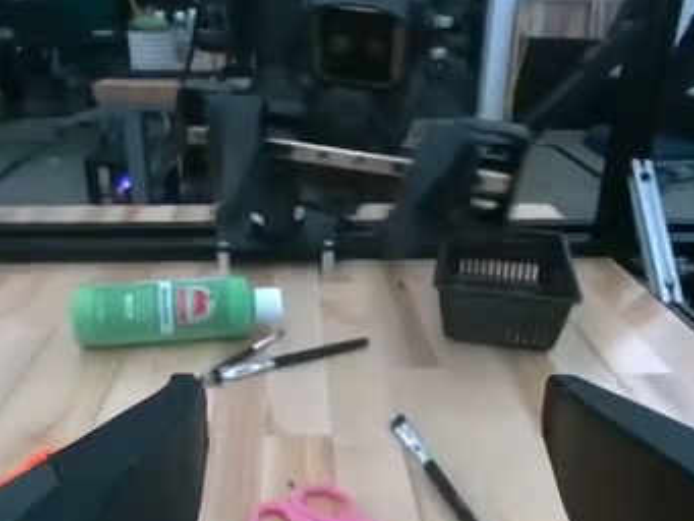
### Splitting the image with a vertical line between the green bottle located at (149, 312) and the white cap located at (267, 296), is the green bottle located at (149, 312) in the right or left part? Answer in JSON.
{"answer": "left"}

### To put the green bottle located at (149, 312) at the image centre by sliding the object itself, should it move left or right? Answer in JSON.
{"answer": "right"}

